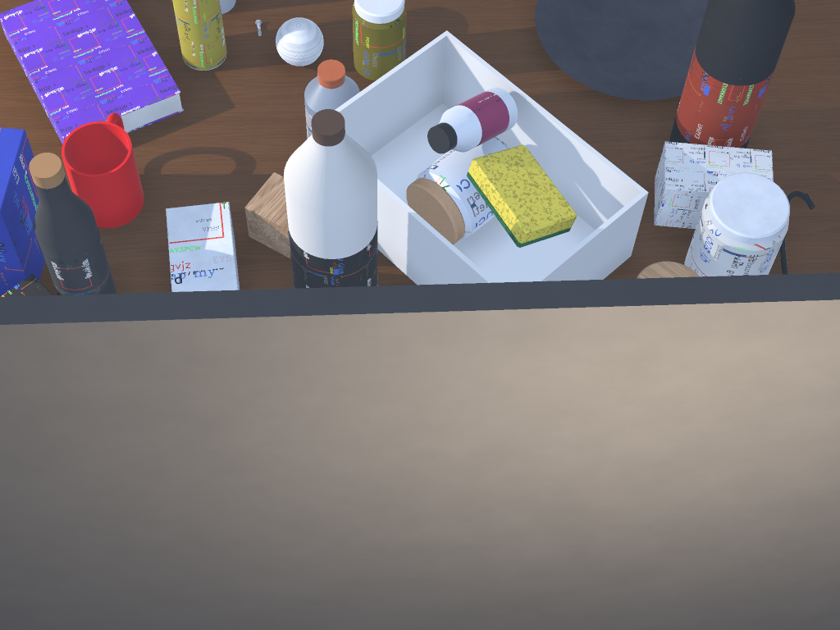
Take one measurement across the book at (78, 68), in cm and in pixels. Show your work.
Physical span ≈ 14.7 cm
Edges: (35, 91), (146, 33)
Span in pixels = √((146 - 35)² + (91 - 33)²) = 125 px
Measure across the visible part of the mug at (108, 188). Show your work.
Physical span ≈ 11.7 cm
Edges: (88, 123), (120, 225)
Span in pixels = √((120 - 88)² + (225 - 123)²) = 107 px
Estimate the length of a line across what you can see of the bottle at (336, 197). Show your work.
Physical span ≈ 8.5 cm
Edges: (285, 199), (376, 197)
Span in pixels = √((376 - 285)² + (199 - 197)²) = 91 px
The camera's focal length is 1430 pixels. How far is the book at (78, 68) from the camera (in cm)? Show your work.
Depth = focal length × physical span / span in pixels = 1430 × 14.7 / 125 = 168.2 cm
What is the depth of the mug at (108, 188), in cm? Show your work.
Depth = focal length × physical span / span in pixels = 1430 × 11.7 / 107 = 156.4 cm
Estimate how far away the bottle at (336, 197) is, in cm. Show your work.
Depth = focal length × physical span / span in pixels = 1430 × 8.5 / 91 = 133.6 cm
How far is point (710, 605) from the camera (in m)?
1.382
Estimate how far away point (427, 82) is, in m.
1.626
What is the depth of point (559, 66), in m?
1.702
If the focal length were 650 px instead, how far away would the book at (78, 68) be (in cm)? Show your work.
Depth = focal length × physical span / span in pixels = 650 × 14.7 / 125 = 76.4 cm
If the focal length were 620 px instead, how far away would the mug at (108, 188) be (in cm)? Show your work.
Depth = focal length × physical span / span in pixels = 620 × 11.7 / 107 = 67.8 cm
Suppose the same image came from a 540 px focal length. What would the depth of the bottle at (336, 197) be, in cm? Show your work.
Depth = focal length × physical span / span in pixels = 540 × 8.5 / 91 = 50.4 cm
